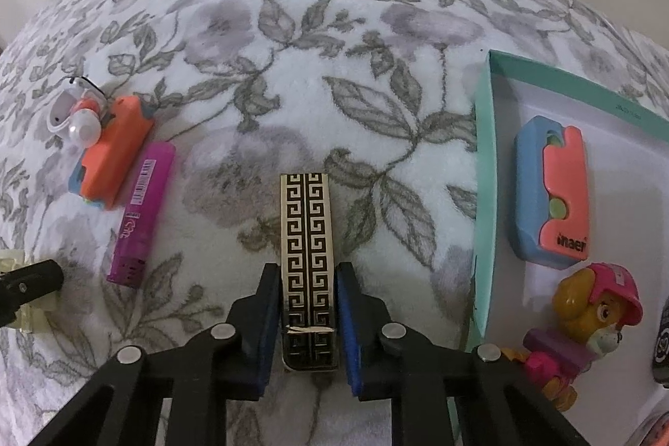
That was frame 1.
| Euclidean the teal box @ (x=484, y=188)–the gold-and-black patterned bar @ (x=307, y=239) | 7.8 centimeters. |
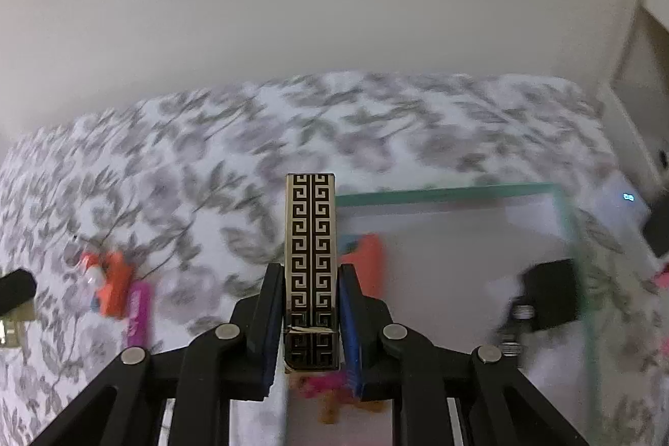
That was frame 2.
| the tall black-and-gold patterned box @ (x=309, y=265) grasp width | 1.9 centimeters. |
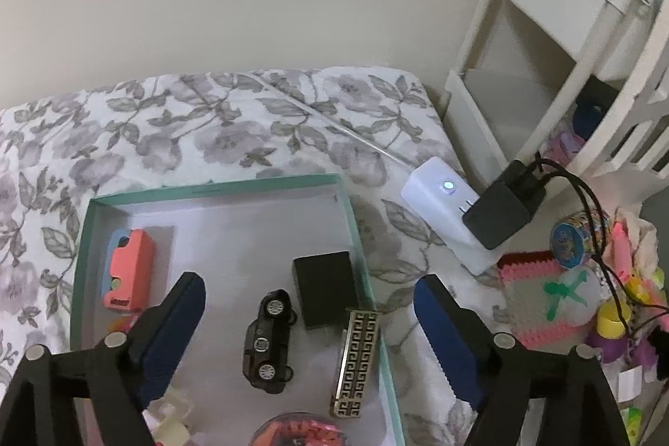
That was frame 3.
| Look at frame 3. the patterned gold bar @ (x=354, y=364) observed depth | 18.3 centimeters. |
